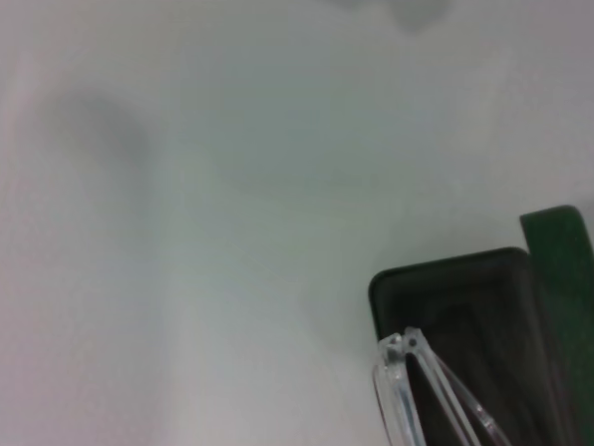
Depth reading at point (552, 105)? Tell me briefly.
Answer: About 10.6 inches from the camera.
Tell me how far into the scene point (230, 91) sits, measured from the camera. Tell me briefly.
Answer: Close to 11.4 inches.
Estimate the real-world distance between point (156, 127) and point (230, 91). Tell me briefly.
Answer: ~1.5 inches
